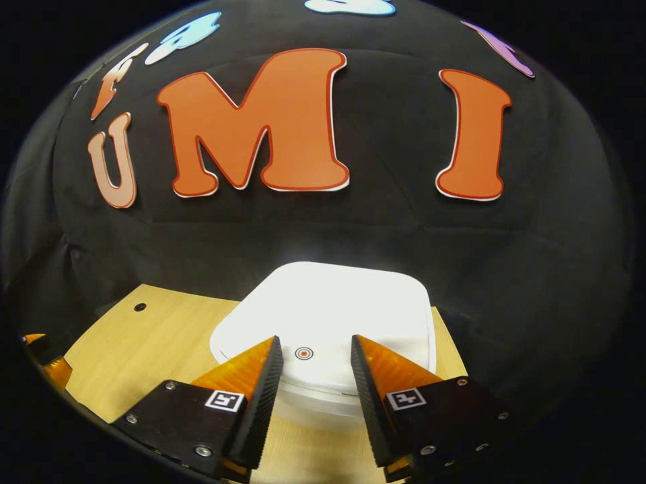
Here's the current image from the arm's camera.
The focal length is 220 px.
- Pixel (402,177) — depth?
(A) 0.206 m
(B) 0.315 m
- B
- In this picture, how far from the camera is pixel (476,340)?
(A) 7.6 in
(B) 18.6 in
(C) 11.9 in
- B
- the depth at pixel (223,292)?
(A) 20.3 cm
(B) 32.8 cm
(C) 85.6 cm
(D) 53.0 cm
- D
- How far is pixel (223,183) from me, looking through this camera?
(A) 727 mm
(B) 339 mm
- B
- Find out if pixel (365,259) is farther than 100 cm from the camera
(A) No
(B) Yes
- A
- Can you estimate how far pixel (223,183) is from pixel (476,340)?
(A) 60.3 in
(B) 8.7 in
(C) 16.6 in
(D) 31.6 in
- D
